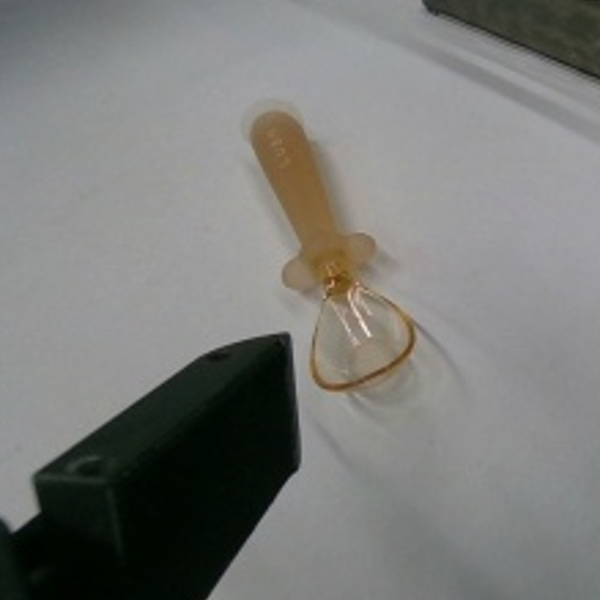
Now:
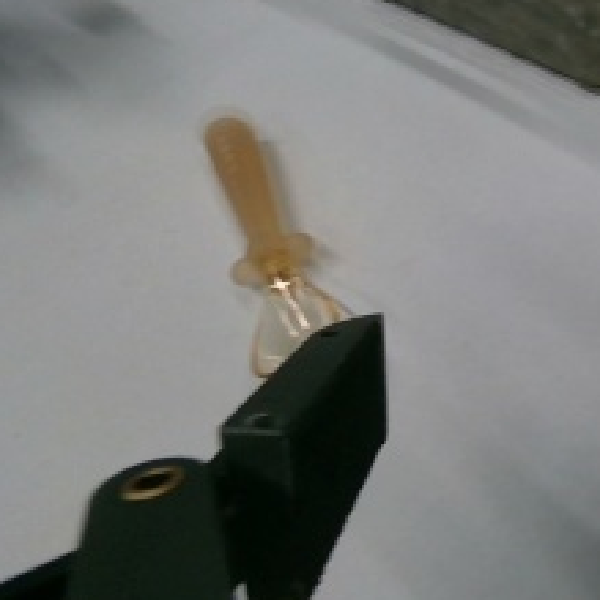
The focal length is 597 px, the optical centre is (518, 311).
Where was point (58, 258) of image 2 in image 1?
[75, 252]
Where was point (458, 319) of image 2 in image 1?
[541, 335]
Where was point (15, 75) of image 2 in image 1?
[33, 64]
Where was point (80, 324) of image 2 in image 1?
[99, 324]
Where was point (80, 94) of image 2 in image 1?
[105, 86]
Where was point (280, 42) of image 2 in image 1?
[325, 47]
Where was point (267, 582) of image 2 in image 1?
on the gripper
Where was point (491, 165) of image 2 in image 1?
[564, 177]
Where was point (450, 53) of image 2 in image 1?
[509, 66]
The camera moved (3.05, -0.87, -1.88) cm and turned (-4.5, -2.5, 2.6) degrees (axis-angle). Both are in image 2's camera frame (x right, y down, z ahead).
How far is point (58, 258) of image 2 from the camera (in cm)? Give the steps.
Match in image 1: (75, 252)
Lens distortion: small
Corrected for the turn = (75, 252) rotated by (4.5, 2.5, -2.6) degrees = (107, 226)
Disparity in x = 107 − 58 = 49 px
Pixels from centre = 107 − 518 = -411 px
Depth = (focal length × move right − pixels from centre × move ahead) / disparity = (597 × 3.05 − (-411) × (-1.88)) / 49 = (1820.85 − 772.68) / 49 = 1048.17 / 49 = 21.4 cm
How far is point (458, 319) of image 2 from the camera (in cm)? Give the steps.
Match in image 1: (541, 335)
Lens distortion: small
Corrected for the turn = (541, 335) rotated by (4.5, 2.5, -2.6) degrees = (567, 286)
Disparity in x = 567 − 458 = 109 px
Pixels from centre = 567 − 518 = 49 px
Depth = (focal length × move right − pixels from centre × move ahead) / disparity = (597 × 3.05 − 49 × (-1.88)) / 109 = (1820.85 − (-92.12)) / 109 = 1912.97 / 109 = 17.6 cm
